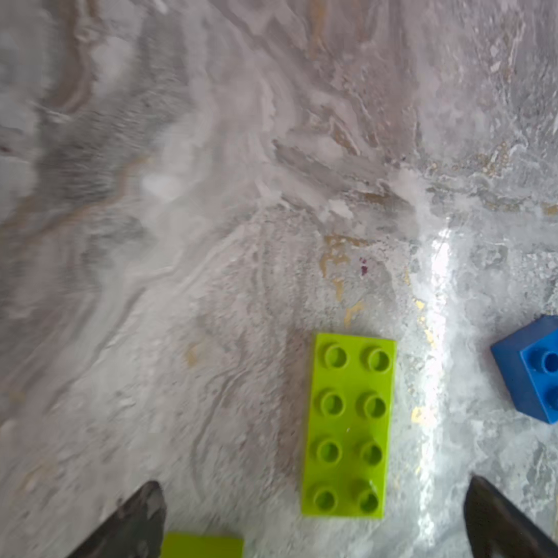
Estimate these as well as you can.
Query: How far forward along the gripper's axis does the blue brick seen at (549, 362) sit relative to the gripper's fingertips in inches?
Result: 2.0 inches
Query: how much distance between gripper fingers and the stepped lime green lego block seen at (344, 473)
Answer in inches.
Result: 1.5 inches
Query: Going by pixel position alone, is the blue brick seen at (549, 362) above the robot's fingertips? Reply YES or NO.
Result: YES
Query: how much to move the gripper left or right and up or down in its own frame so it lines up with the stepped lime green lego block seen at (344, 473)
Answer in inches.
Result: 0.4 inches to the right; 1.0 inches down
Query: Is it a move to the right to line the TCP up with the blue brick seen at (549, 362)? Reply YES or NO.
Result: YES
